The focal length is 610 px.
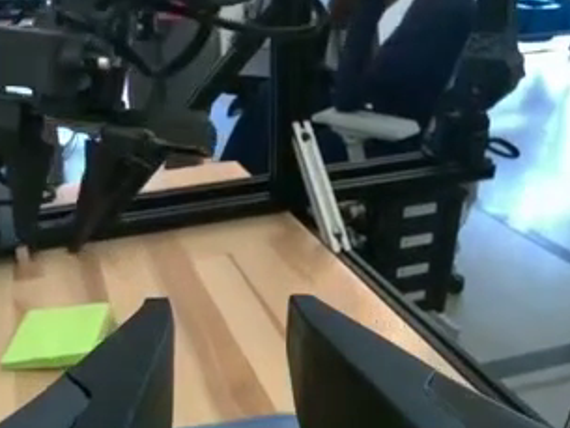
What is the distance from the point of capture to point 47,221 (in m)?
0.640

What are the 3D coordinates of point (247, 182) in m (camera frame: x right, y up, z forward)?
(-0.048, 0.038, 0.738)

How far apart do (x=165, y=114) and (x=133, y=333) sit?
11.20 inches

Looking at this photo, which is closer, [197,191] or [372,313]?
[372,313]

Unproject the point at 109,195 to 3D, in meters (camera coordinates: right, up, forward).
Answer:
(-0.110, 0.012, 0.367)

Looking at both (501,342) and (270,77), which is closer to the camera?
(270,77)

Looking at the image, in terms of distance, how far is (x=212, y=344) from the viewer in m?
0.493

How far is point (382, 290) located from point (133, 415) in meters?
0.528

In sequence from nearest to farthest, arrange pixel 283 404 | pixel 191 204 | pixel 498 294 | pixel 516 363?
pixel 283 404 < pixel 191 204 < pixel 516 363 < pixel 498 294

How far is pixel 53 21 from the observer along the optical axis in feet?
1.135

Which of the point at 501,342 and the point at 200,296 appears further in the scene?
the point at 501,342

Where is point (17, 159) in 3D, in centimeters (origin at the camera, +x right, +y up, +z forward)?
(-17.1, 3.5, 36.5)

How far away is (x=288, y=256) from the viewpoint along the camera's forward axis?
633mm

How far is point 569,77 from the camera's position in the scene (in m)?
4.881

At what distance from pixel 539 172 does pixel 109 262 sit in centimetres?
303.8

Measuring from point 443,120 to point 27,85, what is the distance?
601mm

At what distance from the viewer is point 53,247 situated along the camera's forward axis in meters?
0.628

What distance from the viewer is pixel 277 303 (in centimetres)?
55.5

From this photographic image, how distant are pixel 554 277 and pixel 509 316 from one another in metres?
0.346

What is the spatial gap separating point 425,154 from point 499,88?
120 millimetres

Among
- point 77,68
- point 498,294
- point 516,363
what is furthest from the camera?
point 498,294

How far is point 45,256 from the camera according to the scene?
610mm

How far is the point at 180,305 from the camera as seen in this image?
0.543 meters
